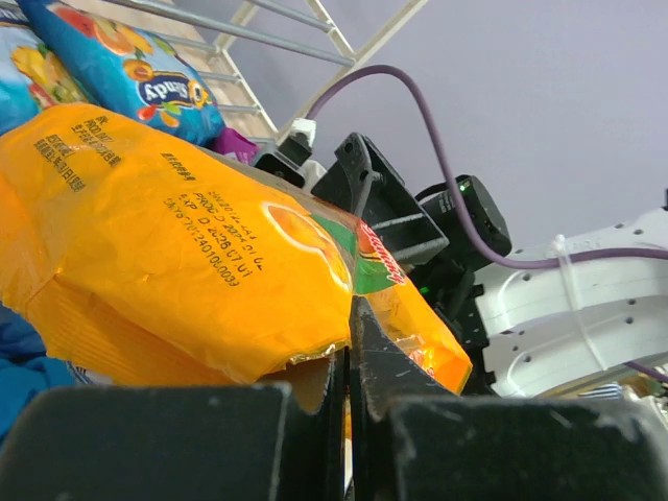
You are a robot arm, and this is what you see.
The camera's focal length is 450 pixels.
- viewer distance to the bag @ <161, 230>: 95 mm
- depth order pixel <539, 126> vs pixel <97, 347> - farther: pixel <539, 126>
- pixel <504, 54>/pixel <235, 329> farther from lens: pixel <504, 54>
